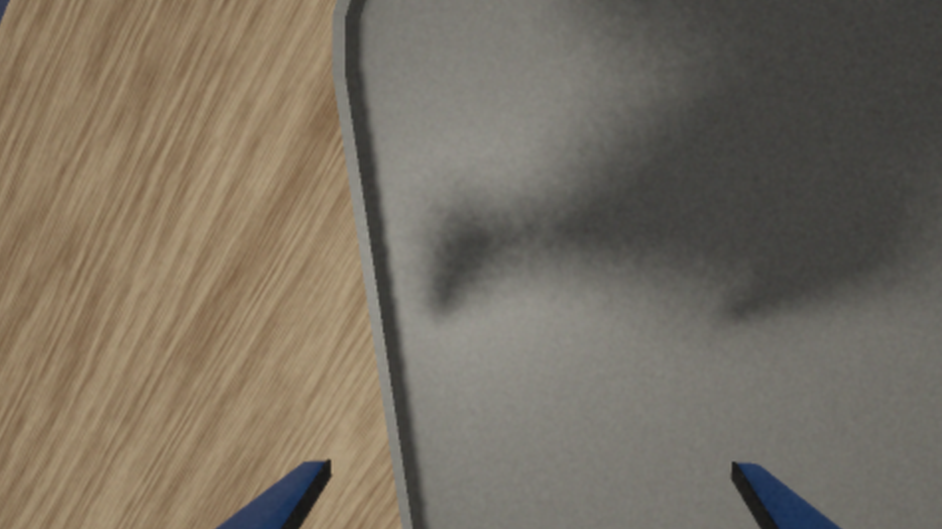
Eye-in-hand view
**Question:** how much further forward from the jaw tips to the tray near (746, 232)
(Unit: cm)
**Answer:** Roughly 5.7 centimetres ahead of the tips.

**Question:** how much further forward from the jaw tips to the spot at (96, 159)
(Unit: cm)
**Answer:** Roughly 6.8 centimetres ahead of the tips.

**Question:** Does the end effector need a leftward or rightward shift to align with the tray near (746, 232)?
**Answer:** For the tray near (746, 232), it's right.

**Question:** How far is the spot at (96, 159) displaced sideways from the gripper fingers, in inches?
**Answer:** My estimate is 5.5 inches to the left.

